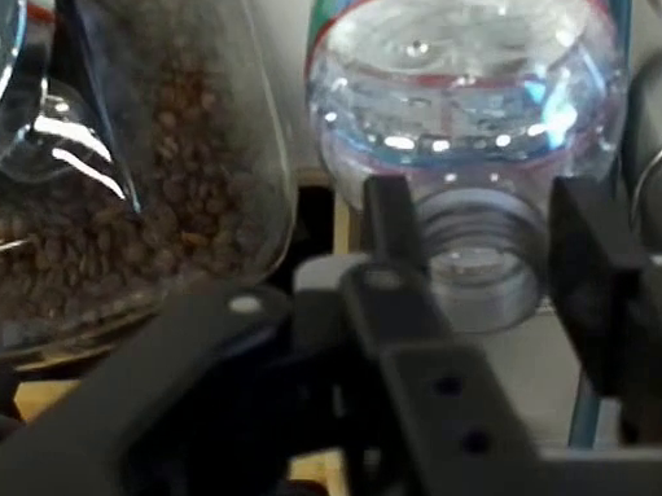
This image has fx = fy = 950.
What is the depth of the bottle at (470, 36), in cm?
19.2
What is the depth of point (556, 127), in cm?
17.7
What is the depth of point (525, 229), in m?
0.169
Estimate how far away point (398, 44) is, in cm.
18.6
